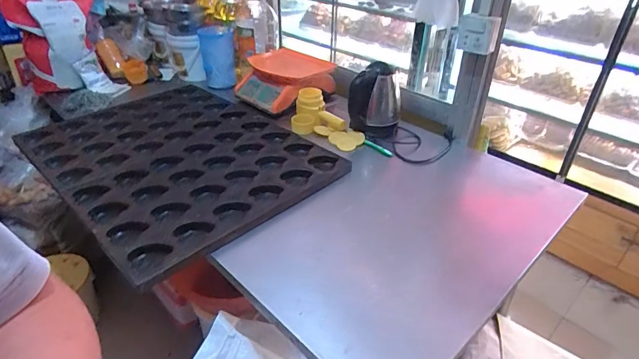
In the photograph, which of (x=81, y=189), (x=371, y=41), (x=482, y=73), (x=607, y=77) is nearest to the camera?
(x=81, y=189)

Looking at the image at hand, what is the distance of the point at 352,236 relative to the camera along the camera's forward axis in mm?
959

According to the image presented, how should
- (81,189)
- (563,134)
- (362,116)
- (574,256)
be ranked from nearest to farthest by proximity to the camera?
(81,189), (362,116), (574,256), (563,134)

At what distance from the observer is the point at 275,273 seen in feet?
2.661

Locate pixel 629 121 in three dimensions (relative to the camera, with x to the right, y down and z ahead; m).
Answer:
(1.278, -0.237, 1.679)

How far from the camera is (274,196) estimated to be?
1004 mm

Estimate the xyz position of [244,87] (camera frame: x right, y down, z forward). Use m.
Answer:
(-0.277, -0.342, 1.512)

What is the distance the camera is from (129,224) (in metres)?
0.888

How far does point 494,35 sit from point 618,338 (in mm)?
1361

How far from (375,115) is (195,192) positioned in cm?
59.6

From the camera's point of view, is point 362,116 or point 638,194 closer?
point 362,116

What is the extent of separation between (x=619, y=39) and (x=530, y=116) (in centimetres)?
52.5

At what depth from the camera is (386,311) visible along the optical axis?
0.747 metres

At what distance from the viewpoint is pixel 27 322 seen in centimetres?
28.0

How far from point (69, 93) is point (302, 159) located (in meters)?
1.017

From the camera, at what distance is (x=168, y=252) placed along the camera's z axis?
823 millimetres

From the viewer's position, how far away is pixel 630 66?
1.554 metres

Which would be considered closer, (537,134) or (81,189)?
(81,189)

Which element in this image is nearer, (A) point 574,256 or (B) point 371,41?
(A) point 574,256

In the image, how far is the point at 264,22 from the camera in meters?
1.616

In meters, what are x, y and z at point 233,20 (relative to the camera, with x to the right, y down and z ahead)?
(-0.336, -0.621, 1.589)

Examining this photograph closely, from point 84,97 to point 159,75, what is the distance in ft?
1.113

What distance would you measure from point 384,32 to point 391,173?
1.423 meters
